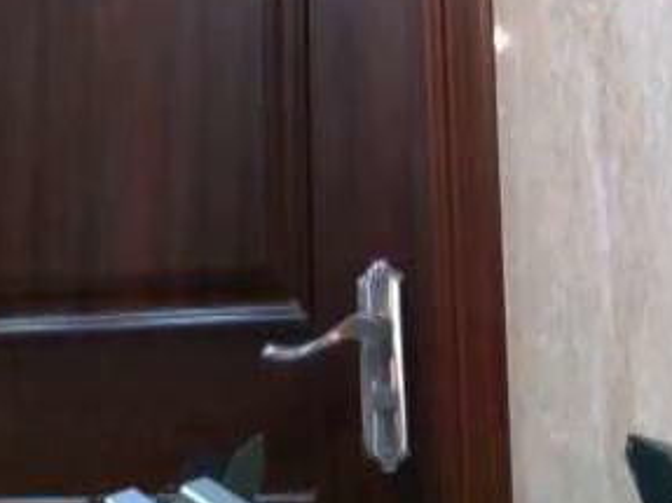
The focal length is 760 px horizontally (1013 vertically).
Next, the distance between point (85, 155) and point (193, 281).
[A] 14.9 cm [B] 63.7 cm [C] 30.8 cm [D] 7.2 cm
[A]
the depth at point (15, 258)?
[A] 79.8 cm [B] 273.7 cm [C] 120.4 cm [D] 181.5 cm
[A]
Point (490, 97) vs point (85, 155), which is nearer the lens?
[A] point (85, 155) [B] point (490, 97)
[B]
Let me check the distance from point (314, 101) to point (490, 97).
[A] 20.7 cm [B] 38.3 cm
[A]
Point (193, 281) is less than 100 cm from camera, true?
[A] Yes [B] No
[A]
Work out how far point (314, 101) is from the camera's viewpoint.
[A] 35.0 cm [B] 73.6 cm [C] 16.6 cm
[B]
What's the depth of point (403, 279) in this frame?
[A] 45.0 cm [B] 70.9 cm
[B]
